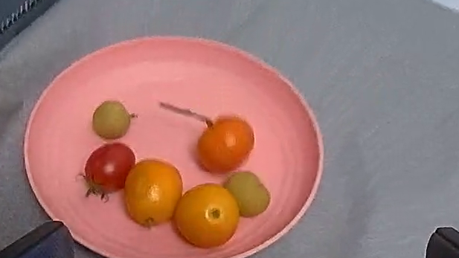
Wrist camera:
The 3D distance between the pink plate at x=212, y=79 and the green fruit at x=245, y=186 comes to 4 in.
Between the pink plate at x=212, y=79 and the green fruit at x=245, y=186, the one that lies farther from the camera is the pink plate.
